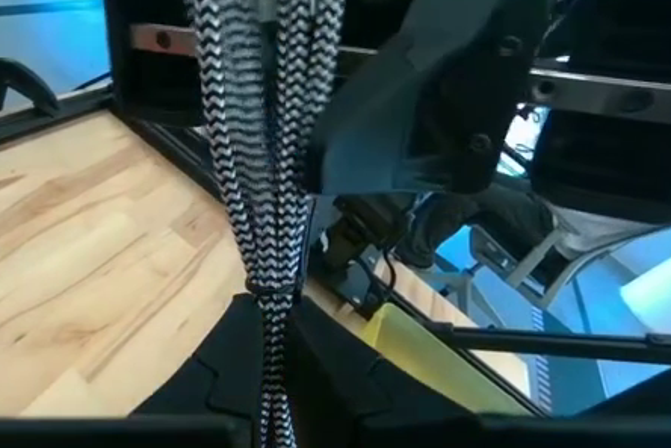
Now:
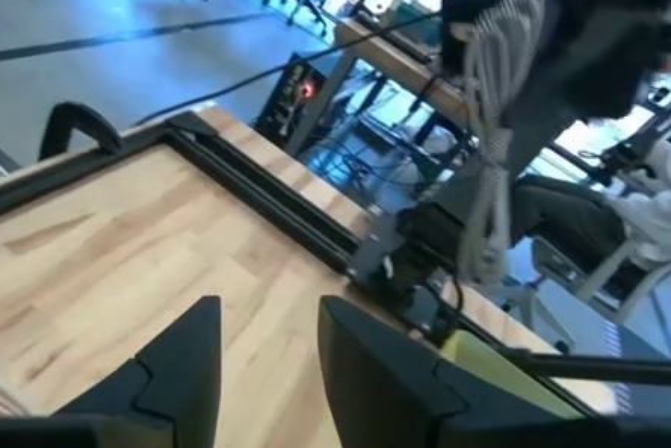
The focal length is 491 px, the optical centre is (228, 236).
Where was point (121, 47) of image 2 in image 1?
[76, 15]
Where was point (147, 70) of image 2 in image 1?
[101, 41]
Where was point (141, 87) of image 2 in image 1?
[94, 57]
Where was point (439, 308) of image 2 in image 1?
[371, 283]
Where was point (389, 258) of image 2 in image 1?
[325, 232]
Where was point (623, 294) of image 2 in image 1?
[548, 281]
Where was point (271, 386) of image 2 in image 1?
hidden
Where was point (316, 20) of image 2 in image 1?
hidden
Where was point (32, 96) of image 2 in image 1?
out of view
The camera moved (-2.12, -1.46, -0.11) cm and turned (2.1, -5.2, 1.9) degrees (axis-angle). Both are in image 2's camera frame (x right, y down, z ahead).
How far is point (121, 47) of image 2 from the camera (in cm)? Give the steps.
Match in image 1: (76, 15)
Lens distortion: small
Without the rotation = (76, 15) rotated by (-2.1, 5.2, -1.9) degrees = (119, 45)
Parallax in x = 119 - 121 = -2 px, too small to triangulate
Depth ≈ 285.8 cm
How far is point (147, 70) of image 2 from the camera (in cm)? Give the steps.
Match in image 1: (101, 41)
Lens distortion: small
Without the rotation = (101, 41) rotated by (-2.1, 5.2, -1.9) degrees = (143, 69)
Parallax in x = 143 - 147 = -4 px, too small to triangulate
Depth ≈ 278.3 cm
